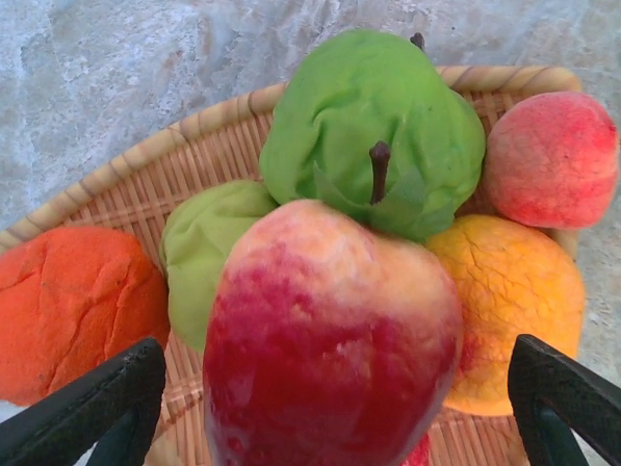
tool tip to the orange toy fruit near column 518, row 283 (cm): 5.6
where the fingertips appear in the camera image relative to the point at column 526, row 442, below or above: above
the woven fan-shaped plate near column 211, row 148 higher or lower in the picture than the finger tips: higher
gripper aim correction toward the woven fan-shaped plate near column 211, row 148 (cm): 5.3 to the left, 1.9 up
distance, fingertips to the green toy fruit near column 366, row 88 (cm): 6.9
